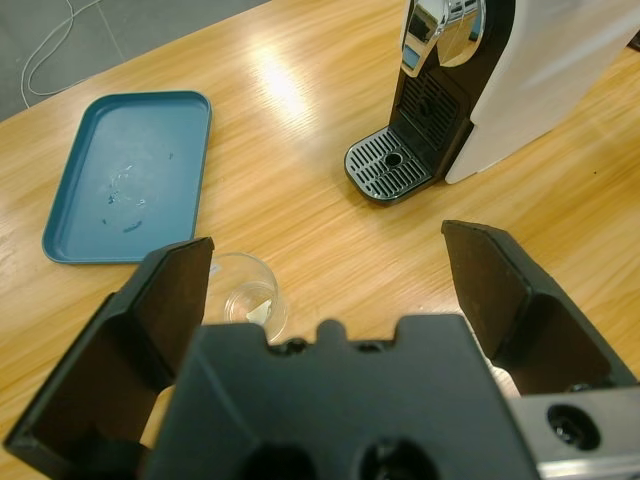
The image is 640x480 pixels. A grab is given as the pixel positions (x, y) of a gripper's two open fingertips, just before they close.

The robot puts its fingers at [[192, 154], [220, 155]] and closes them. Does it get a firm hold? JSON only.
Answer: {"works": true}

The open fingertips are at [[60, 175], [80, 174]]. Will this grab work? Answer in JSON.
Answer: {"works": true}

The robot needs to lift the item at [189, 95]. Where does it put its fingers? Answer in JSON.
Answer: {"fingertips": [[55, 164], [94, 158]]}

